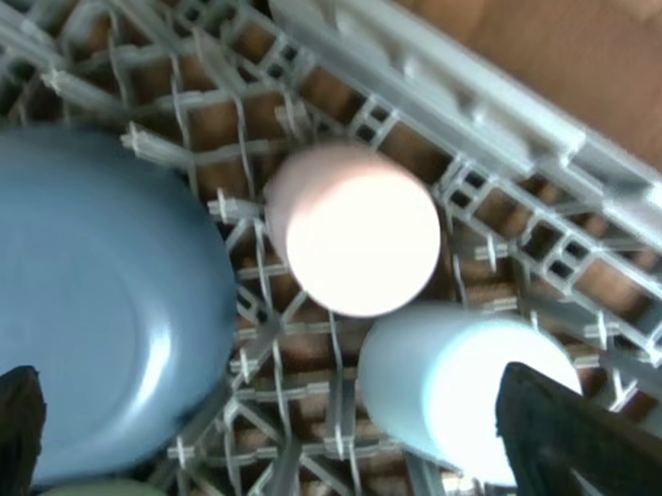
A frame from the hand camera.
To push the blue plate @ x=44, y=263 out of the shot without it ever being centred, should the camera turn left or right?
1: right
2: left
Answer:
1
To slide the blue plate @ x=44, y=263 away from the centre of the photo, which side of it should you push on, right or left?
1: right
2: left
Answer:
1
